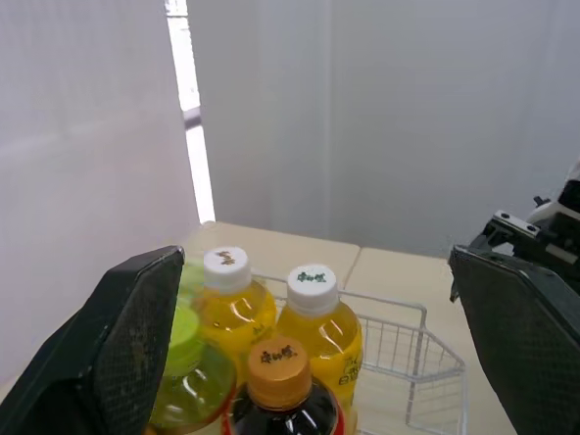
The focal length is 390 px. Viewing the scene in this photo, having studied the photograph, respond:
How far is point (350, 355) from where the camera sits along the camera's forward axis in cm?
23.8

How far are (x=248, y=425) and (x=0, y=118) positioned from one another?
24.13 inches

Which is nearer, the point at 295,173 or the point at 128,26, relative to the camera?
the point at 128,26

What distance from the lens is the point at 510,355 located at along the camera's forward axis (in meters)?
0.076

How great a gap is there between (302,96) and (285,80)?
53 mm

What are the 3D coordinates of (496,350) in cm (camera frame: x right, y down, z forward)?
(4.3, 2.8, 8.1)

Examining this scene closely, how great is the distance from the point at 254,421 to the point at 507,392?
13.5cm

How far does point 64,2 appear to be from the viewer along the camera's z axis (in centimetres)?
60.3

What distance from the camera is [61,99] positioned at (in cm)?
63.6

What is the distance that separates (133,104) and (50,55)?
0.605 ft

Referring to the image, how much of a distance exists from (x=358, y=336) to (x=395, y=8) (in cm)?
81.7

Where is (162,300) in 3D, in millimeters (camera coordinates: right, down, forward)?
(-28, 18, 83)

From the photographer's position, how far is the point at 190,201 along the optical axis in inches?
38.72

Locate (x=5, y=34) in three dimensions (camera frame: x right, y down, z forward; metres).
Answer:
(-0.409, -0.262, 0.542)

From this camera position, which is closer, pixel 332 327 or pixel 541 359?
pixel 541 359

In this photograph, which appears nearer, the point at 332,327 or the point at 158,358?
the point at 158,358

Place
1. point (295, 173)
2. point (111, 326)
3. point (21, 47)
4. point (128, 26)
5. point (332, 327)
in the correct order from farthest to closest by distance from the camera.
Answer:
point (295, 173) → point (128, 26) → point (21, 47) → point (332, 327) → point (111, 326)

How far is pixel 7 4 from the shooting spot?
536 mm

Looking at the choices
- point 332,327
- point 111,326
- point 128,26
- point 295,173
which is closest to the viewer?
point 111,326

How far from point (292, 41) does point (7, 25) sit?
0.541m

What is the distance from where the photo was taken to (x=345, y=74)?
2.977 ft

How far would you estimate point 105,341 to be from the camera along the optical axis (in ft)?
0.198

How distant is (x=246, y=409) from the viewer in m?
0.188
